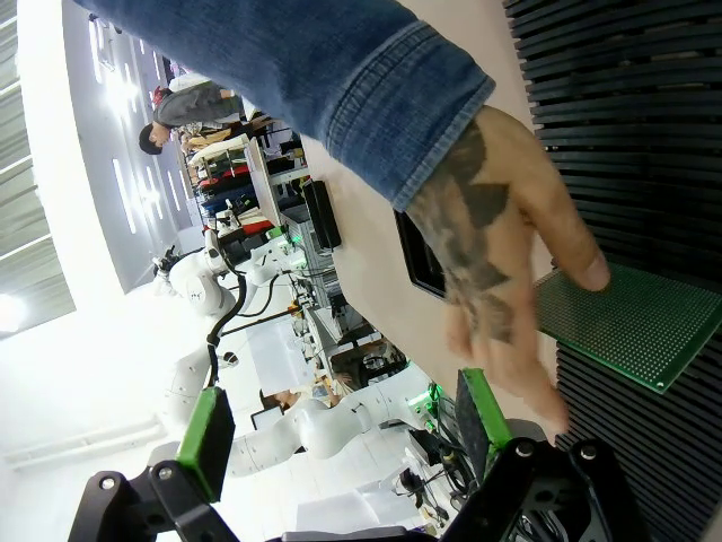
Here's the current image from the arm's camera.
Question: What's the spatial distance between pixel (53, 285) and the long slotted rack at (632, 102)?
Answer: 15.1 ft

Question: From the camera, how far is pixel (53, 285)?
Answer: 11.0 ft

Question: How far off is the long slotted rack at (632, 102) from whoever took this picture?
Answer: 0.6 ft

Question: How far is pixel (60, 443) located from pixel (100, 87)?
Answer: 13.9 ft

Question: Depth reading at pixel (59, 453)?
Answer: 11.5 ft

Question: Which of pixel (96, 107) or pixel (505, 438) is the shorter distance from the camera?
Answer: Pixel (505, 438)

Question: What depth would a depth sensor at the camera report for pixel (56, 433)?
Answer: 11.5 ft

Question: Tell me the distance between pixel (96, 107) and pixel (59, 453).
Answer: 13.2 ft

